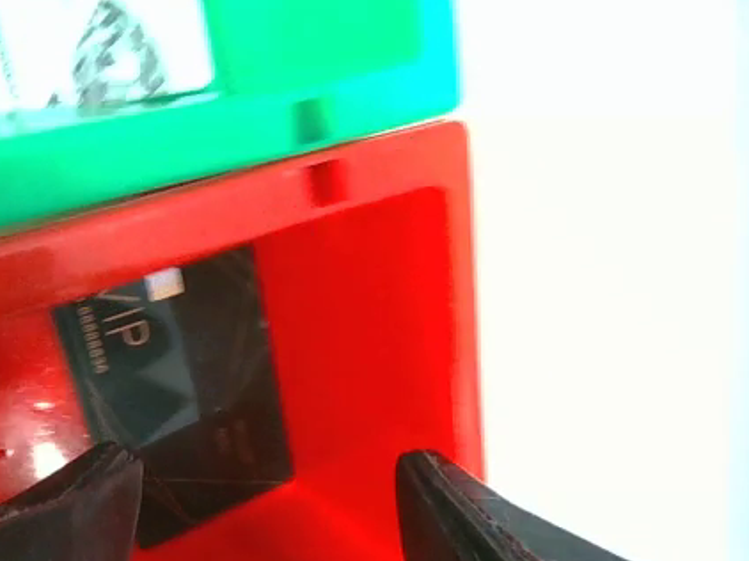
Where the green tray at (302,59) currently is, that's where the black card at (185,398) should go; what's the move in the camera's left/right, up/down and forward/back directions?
right: 3.1 cm / up: 7.4 cm / back: 4.5 cm
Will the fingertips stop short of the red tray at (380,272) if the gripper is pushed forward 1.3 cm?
yes
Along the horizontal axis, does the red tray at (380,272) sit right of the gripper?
yes
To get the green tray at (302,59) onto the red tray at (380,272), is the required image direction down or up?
down
